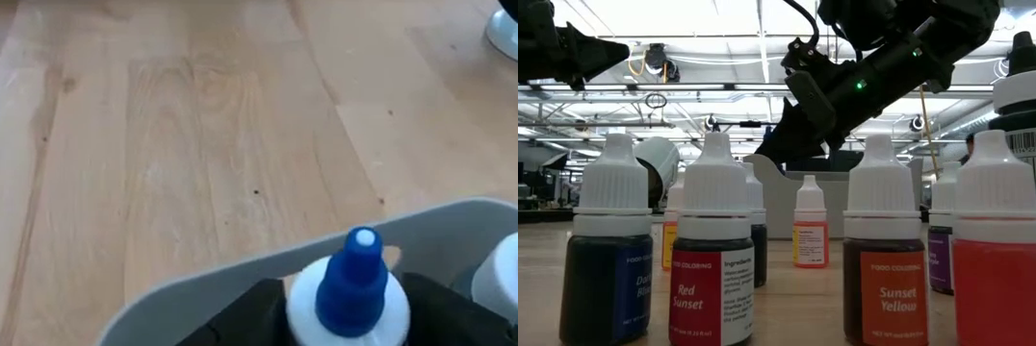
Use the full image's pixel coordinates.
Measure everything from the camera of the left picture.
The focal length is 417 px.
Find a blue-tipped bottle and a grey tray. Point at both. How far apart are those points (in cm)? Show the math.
Blue-tipped bottle: at (350, 304), depth ≈ 8.1 cm
Grey tray: at (170, 310), depth ≈ 11.1 cm
Offset in the image plane ≈ 4.6 cm
Depth offset = 11.1 − 8.1 = 3.0 cm
Straight-line distance = √(offset in the image plane² + depth offset²) = √(4.6² + 3.0²) = 5.5 cm
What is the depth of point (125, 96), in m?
0.29
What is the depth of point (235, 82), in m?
0.31
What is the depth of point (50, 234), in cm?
21.5
